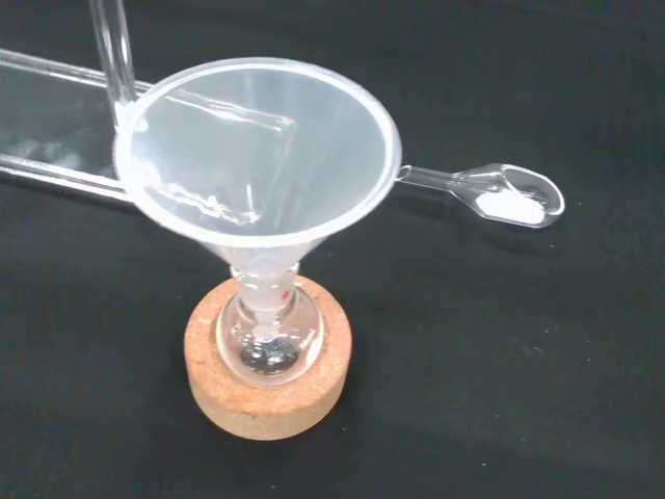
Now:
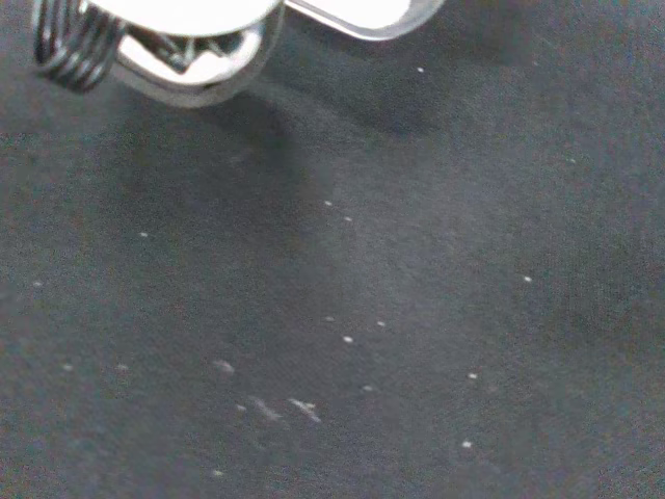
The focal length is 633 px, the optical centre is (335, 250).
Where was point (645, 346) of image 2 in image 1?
[649, 330]
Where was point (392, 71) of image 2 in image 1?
[544, 243]
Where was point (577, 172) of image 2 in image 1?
[617, 274]
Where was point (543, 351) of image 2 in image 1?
[614, 332]
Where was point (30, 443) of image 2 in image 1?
[471, 355]
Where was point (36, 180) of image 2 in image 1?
[447, 285]
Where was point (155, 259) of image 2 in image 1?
[487, 307]
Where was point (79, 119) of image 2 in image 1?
[452, 266]
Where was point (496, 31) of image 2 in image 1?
[578, 226]
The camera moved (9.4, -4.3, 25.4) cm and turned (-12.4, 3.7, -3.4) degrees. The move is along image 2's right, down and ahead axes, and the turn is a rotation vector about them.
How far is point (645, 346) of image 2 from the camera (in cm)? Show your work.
In image 1: (649, 330)
Lens distortion: small
With the camera's turn undone = (649, 330) rotated by (12.4, -3.7, 3.4) degrees = (597, 209)
Parallax in y = 209 - 346 = -137 px
Pixels from centre = 209 - 250 = -41 px
Depth = (focal length · move down - pixels from centre · move ahead) / parallax = (633 · (-4.3) - (-41) · 25.4) / (-137) = (-2721.9 - (-1041.4)) / (-137) = -1680.5 / (-137) = 12.3 cm
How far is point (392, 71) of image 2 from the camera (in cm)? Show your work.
In image 1: (544, 243)
Lens distortion: small
With the camera's turn undone = (544, 243) rotated by (12.4, -3.7, 3.4) degrees = (508, 116)
Parallax in x = 508 - 392 = 116 px
Pixels from centre = 508 - 335 = 173 px
Depth = (focal length · move right - pixels from centre · move ahead) / parallax = (633 · 9.4 - 173 · 25.4) / 116 = (5950.2 - 4394.2) / 116 = 1556 / 116 = 13.4 cm
